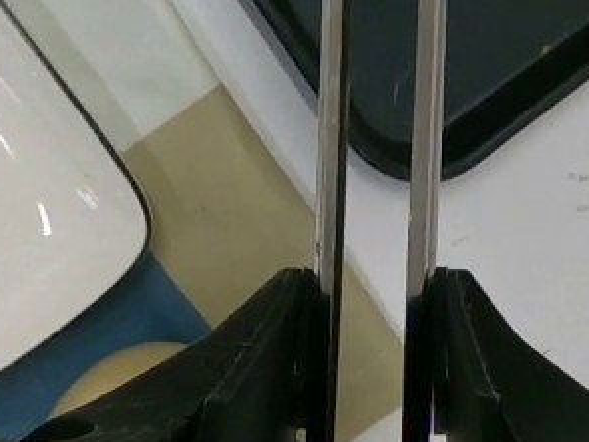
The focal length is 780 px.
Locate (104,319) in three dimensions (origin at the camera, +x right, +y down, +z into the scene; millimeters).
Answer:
(-69, 36, 304)

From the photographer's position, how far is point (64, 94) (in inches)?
10.76

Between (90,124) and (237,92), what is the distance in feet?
0.202

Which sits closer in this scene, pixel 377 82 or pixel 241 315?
pixel 241 315

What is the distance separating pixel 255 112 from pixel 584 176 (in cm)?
15.4

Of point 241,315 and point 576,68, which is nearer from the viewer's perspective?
point 241,315

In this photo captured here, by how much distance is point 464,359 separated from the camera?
9.8cm

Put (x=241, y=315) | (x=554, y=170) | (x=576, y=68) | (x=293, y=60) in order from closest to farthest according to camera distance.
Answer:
(x=241, y=315) < (x=293, y=60) < (x=576, y=68) < (x=554, y=170)

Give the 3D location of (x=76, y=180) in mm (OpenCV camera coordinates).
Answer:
(-74, -14, 280)

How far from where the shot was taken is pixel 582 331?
0.356 m

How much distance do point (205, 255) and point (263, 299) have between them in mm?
184

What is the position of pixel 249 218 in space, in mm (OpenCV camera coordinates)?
(-17, -1, 308)

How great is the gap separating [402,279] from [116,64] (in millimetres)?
144

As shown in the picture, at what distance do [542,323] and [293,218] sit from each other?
0.130 metres

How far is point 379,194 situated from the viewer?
32.8 cm

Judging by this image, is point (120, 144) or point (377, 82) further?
point (377, 82)

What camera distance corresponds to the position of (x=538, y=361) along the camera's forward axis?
9.6 cm

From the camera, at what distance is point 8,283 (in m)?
0.281

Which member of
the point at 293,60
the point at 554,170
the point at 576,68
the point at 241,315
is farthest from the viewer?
the point at 554,170

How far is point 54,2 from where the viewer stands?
0.936 ft

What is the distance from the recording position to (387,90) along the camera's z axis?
0.324m

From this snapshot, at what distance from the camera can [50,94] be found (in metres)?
0.274
